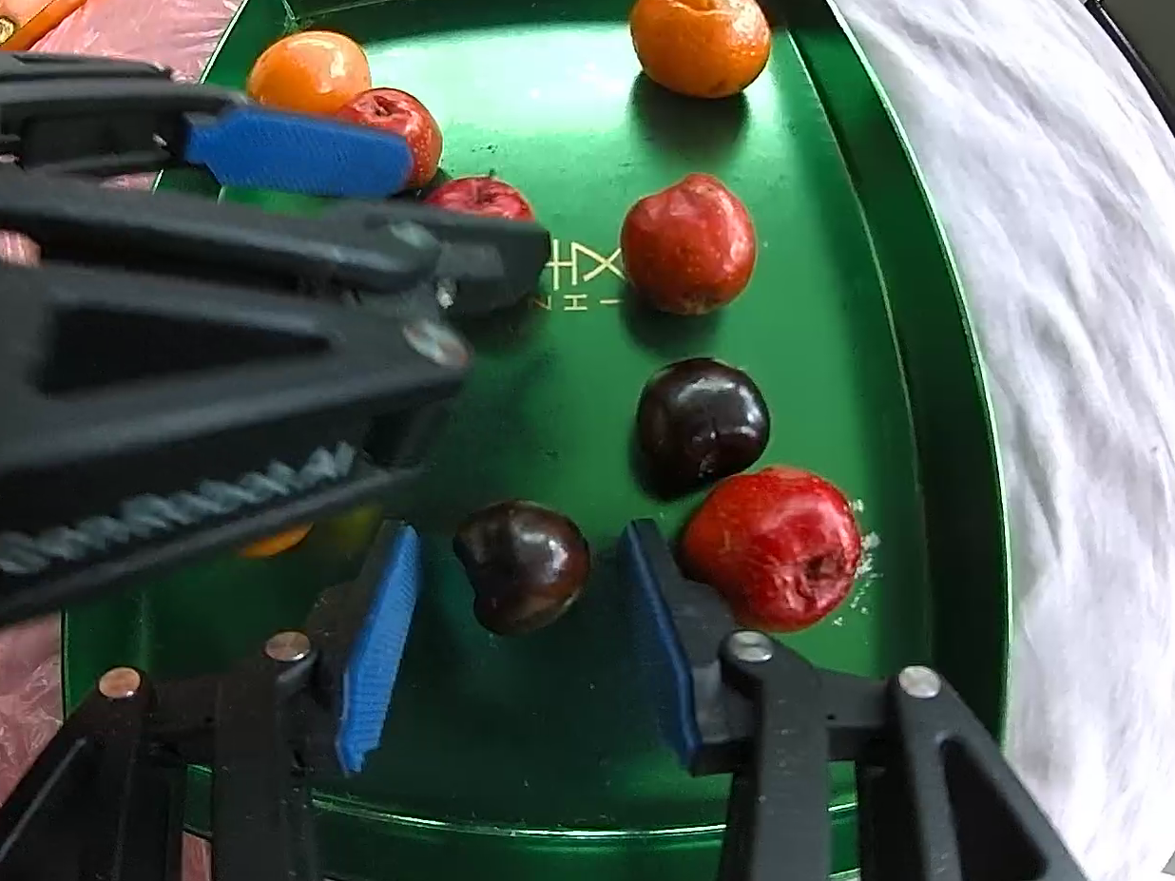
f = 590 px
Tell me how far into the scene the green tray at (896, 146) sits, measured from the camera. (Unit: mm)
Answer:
125 mm
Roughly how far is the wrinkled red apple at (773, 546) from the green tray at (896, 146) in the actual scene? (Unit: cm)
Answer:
11 cm
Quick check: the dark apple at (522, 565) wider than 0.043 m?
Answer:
no
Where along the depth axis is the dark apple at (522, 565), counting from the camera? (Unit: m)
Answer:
0.11 m
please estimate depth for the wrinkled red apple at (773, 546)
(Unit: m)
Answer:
0.09 m
